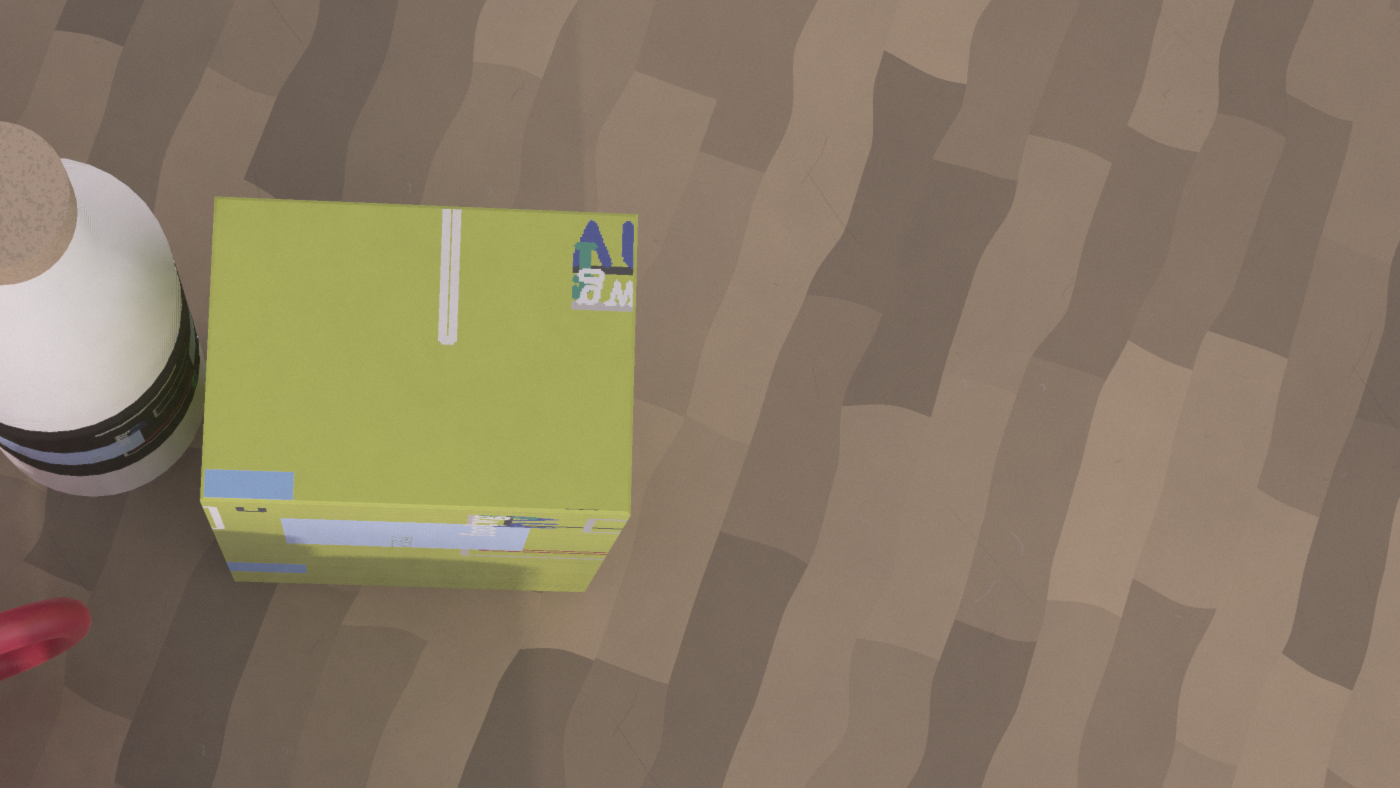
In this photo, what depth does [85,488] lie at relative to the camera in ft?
2.78

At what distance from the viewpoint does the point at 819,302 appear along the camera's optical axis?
0.89 metres

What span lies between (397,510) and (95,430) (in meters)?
0.09

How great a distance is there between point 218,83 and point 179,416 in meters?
0.11

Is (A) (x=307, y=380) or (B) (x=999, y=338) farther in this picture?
(B) (x=999, y=338)

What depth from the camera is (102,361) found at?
716 mm

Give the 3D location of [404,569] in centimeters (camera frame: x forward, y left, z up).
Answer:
(82.4, 7.5, -4.5)

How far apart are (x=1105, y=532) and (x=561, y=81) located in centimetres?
19.5

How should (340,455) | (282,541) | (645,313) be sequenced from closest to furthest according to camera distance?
(340,455), (282,541), (645,313)

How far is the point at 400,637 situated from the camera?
864 millimetres

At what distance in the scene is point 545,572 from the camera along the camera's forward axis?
2.703 feet

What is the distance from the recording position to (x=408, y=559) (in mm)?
801

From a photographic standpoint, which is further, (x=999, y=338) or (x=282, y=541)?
(x=999, y=338)

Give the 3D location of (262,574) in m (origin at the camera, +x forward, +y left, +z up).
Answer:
(0.843, 0.114, -0.047)

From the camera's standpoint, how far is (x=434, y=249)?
0.71 m

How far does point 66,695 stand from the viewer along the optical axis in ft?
2.80

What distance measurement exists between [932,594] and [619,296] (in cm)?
20.0

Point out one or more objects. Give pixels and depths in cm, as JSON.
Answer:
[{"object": "box", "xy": [418, 393], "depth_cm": 70.6}]
